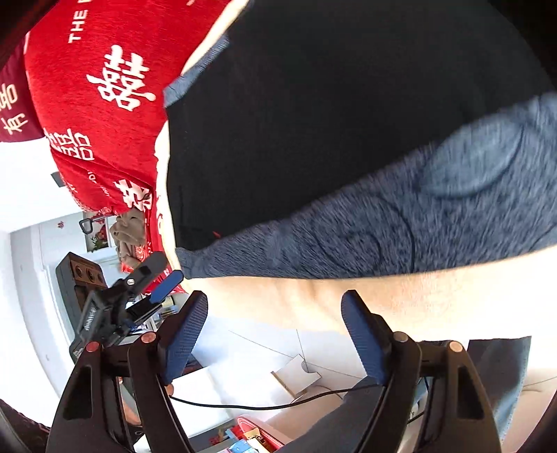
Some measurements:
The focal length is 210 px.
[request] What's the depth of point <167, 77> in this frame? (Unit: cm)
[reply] The distance between the lens and point <167, 77> is 35.4 centimeters.
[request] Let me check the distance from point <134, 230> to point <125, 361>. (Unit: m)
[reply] A string stretched from point <134, 230> to point <125, 361> would measure 1.389 meters.
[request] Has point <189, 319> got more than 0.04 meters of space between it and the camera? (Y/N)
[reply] Y.
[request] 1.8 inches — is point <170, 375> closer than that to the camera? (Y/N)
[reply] N.
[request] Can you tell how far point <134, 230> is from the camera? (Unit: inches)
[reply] Looking through the camera, point <134, 230> is about 45.8 inches away.
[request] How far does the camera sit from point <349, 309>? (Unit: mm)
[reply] From where the picture was taken, point <349, 309> is about 100 millimeters away.
